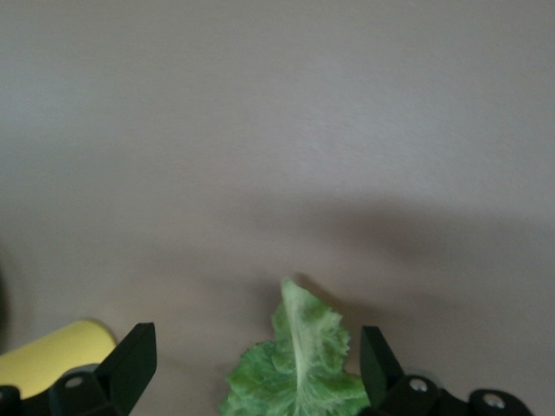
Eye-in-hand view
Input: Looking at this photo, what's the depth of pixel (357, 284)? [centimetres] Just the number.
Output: 26
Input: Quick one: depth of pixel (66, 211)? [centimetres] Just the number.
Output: 32
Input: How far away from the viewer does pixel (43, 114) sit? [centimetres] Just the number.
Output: 32
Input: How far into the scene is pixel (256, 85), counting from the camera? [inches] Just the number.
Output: 10
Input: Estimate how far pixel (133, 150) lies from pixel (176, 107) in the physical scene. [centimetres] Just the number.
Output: 5
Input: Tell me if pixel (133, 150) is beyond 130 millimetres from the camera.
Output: yep
